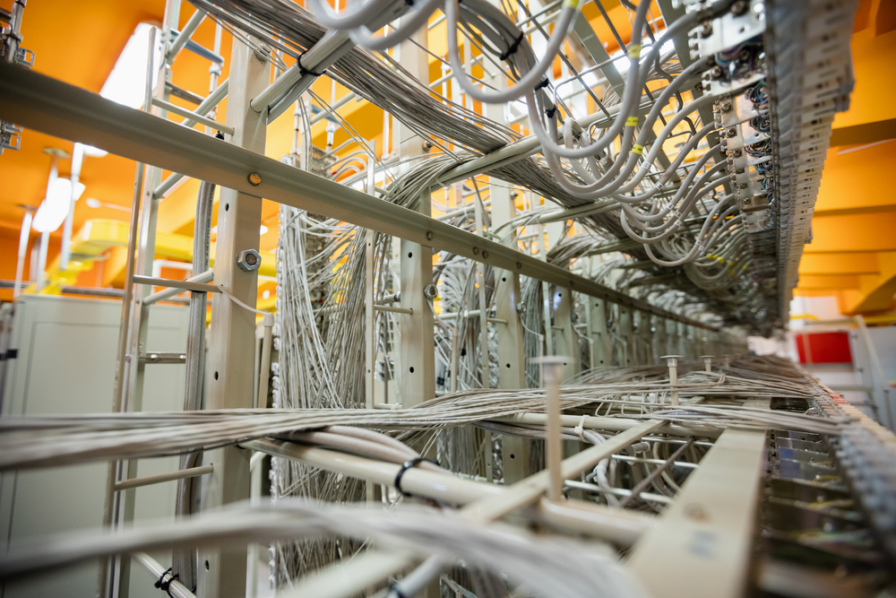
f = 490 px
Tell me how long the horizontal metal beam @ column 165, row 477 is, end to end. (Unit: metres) 0.156
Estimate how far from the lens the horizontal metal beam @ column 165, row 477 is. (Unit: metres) 0.759
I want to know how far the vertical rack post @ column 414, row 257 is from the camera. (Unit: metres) 1.053
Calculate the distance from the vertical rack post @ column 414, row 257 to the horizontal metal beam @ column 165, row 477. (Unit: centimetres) 59.5
